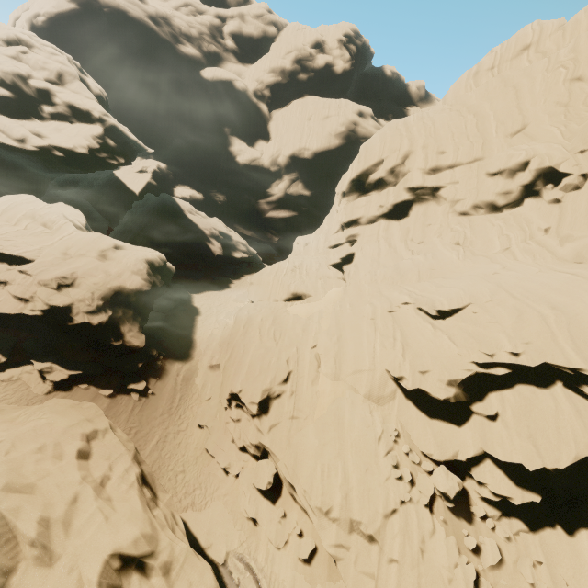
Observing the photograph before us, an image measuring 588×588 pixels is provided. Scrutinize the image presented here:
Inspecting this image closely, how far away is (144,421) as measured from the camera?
59.1 ft

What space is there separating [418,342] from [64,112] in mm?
46200

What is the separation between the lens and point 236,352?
20.7m

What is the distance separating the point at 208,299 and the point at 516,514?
3029cm

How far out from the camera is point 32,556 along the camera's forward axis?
7.38 meters

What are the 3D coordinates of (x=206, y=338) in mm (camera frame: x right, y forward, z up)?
(-7871, 26375, -3997)

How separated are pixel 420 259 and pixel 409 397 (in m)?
12.5

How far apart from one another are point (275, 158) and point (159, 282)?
58.2 metres

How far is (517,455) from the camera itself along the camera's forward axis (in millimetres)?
12281

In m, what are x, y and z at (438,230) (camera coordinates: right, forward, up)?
(13.39, 27.20, 5.91)

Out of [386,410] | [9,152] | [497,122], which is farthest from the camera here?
[9,152]

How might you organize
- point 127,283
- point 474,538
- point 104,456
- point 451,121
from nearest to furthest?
point 104,456 → point 474,538 → point 127,283 → point 451,121

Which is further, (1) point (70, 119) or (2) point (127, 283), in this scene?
(1) point (70, 119)

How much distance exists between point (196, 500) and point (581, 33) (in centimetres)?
4971

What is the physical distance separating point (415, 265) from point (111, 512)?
23284 millimetres

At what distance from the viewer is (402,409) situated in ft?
52.7

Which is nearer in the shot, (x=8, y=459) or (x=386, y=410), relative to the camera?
(x=8, y=459)

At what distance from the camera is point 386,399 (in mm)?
16656

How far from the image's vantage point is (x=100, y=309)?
20.3 m

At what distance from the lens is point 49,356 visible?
18391 millimetres

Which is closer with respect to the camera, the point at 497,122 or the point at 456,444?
the point at 456,444

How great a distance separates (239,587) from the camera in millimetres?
12297

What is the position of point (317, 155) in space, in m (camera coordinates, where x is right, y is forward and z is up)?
(5.62, 70.56, 33.19)
